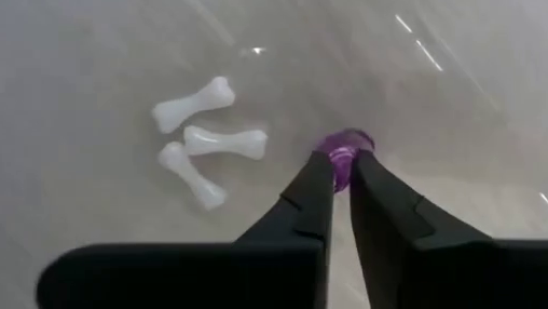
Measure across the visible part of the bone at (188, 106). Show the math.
True span: about 2.6 cm
Edges: (156, 121), (230, 88)
Span in pixels = sqrt((230 - 156)^2 + (121 - 88)^2) = 81 px
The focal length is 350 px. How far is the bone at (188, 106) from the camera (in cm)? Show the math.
Depth = focal length * true span / span in pixels = 350 * 2.6 / 81 = 11.2 cm
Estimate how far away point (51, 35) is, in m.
0.10
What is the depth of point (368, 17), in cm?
10.8
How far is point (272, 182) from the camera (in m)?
0.12
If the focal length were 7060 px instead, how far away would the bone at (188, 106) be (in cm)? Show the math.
Depth = focal length * true span / span in pixels = 7060 * 2.6 / 81 = 226.6 cm
